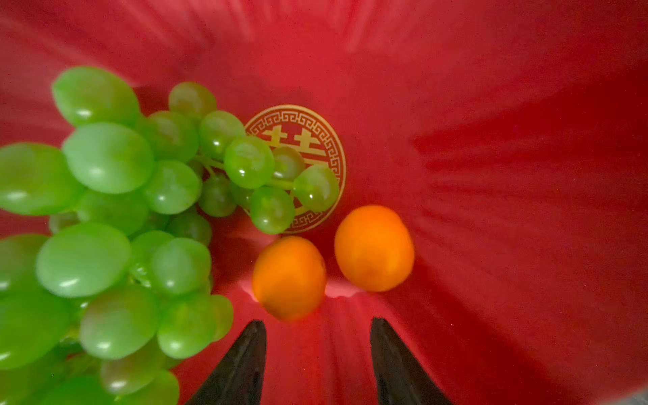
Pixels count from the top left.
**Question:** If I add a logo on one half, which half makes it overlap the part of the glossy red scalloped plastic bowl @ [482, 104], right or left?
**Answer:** right

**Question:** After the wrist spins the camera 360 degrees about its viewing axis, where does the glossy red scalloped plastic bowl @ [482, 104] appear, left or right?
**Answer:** right

